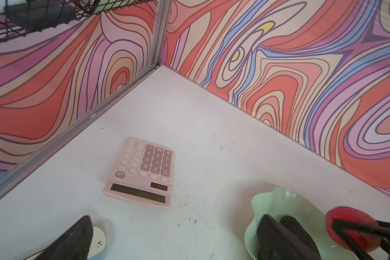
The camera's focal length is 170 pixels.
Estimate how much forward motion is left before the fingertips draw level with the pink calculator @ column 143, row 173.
8 inches

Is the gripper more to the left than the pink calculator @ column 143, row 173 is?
No

